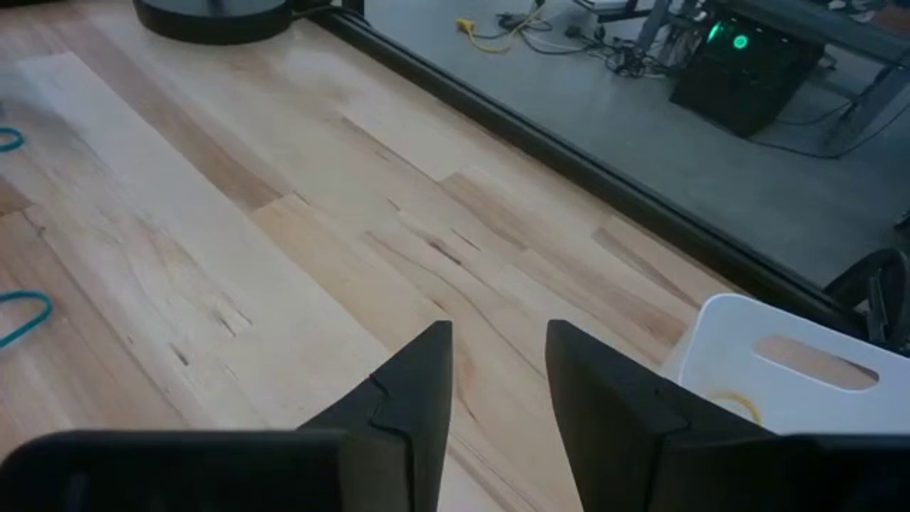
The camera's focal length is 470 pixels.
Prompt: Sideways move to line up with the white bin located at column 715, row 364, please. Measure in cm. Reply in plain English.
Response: The side-to-side move that centers the gripper on the white bin is 12.7 cm to the right.

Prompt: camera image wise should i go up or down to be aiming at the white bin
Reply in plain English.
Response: To aim directly at the white bin, the end effector must shift, in its own camera frame, down.

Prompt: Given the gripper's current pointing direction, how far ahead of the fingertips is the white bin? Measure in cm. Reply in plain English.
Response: Looking down the gripper's axis, the fingertips are behind the white bin by 11.4 cm.

